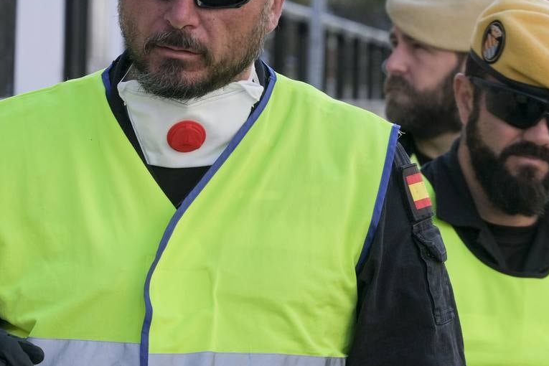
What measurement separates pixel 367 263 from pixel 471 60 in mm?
2660

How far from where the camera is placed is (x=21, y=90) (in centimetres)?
1709

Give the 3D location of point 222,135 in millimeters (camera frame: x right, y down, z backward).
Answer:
(-86, -79, -5052)

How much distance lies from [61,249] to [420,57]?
4322 millimetres

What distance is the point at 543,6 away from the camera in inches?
283

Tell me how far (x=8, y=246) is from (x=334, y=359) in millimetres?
555

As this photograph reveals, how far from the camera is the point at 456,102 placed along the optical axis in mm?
7871

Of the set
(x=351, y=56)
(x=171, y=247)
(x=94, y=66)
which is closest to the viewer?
(x=171, y=247)

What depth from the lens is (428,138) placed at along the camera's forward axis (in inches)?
350

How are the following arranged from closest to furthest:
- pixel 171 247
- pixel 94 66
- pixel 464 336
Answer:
pixel 171 247 < pixel 464 336 < pixel 94 66

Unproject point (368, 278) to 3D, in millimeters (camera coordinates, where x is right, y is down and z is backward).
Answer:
(152, 153, -4900)

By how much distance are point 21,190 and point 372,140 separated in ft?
2.05

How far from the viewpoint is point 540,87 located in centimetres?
707

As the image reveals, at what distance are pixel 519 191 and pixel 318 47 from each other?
6.99m

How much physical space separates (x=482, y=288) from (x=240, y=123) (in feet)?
5.53

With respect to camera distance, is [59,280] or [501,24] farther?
[501,24]

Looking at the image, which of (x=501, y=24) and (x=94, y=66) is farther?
(x=94, y=66)

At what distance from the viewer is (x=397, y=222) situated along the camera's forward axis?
4.98m

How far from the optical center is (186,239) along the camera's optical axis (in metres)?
4.79

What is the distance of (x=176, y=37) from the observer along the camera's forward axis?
5022 mm

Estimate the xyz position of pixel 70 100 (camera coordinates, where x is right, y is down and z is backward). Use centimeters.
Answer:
(-35, -14, -516)

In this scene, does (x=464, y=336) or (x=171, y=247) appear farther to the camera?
(x=464, y=336)

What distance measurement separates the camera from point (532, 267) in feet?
22.3
